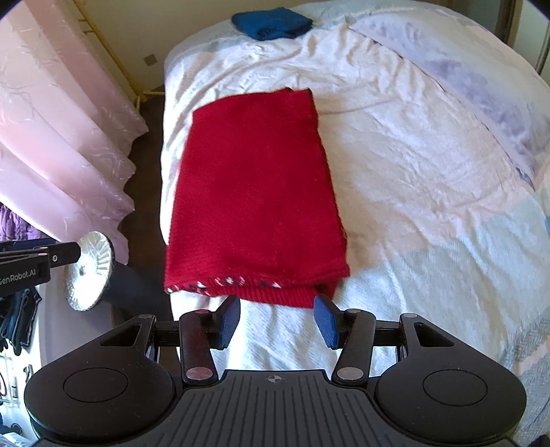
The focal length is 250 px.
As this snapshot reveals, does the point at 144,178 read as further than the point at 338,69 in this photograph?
Yes

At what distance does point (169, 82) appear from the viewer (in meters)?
0.708

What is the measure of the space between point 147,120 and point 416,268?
1.831 meters

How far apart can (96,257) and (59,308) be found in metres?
0.312

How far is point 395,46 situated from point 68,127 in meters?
1.289

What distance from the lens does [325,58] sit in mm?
619

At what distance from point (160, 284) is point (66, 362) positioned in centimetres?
107.6

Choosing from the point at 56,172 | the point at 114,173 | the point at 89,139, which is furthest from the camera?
the point at 114,173

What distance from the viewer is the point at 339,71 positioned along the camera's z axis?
1.891ft

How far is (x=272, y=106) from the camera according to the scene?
1.563 ft

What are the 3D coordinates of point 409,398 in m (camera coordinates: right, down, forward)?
(0.032, 0.037, 0.044)

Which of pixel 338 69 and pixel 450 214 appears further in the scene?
pixel 338 69

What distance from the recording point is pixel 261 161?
1.374 feet

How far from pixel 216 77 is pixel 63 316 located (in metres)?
0.981

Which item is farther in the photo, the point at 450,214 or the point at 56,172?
the point at 56,172

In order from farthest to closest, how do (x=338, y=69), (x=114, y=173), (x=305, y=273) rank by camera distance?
(x=114, y=173) > (x=338, y=69) > (x=305, y=273)

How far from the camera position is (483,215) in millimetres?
349

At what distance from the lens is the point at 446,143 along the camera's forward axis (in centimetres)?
42.1

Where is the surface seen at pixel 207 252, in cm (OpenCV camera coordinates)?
(-9.4, 2.3, 37.4)

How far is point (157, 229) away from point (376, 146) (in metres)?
1.027

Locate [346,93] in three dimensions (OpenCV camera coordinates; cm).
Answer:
(18.0, -34.3, 53.2)

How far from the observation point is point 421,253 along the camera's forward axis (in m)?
0.351

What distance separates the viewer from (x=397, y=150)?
1.449 ft
